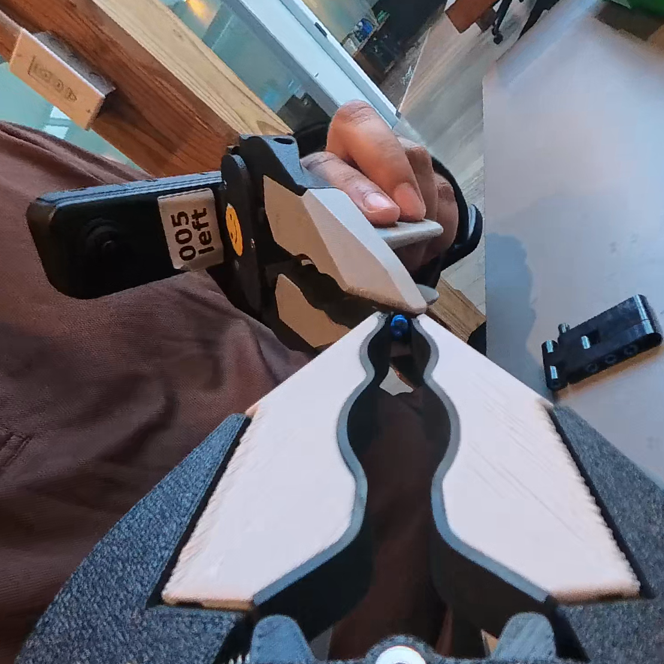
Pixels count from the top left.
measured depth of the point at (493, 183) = 37.7 cm
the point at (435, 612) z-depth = 25.8 cm
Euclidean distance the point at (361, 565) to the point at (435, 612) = 23.3 cm
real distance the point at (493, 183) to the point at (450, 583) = 36.3 cm
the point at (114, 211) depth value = 23.2 cm
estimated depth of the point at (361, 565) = 7.0 cm
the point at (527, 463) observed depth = 7.8 cm
